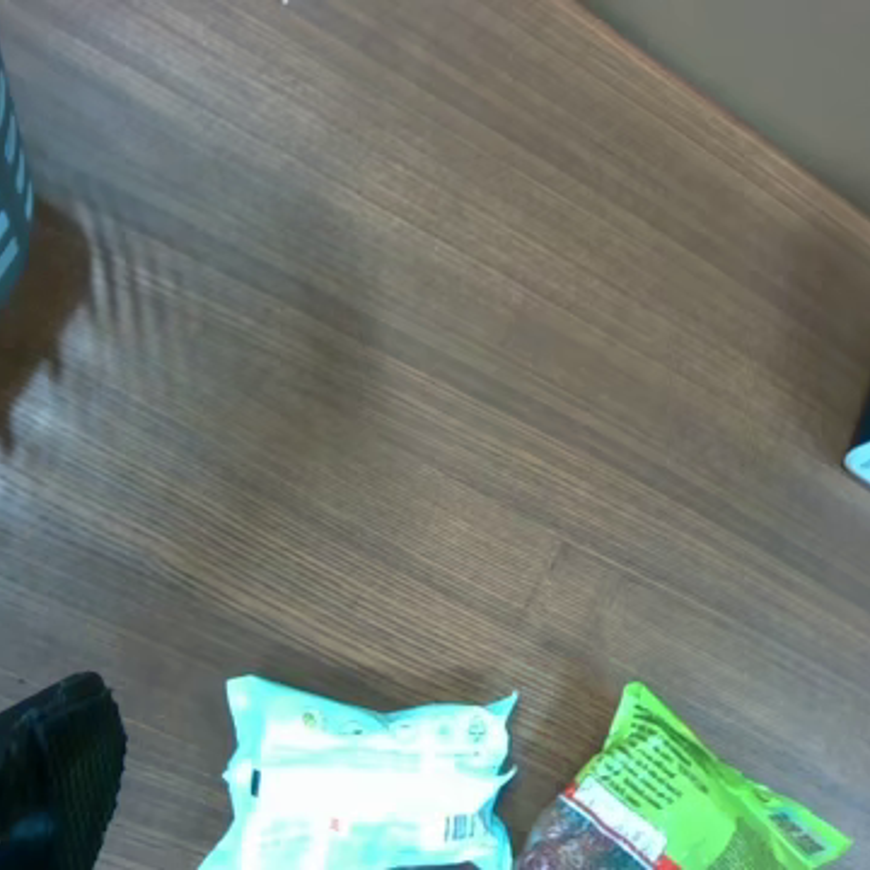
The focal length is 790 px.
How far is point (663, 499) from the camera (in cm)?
41.5
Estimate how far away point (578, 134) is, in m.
0.437
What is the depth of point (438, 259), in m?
0.398
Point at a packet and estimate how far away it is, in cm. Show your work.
Pixel: (363, 786)
Edges: (226, 773), (506, 781)
Size in the image = √((506 − 226)² + (781 − 773)²) = 280 px
Physical size ≈ 11.4 cm
Depth = focal length × physical size / size in the image = 790 × 11.4 / 280 = 32.2 cm
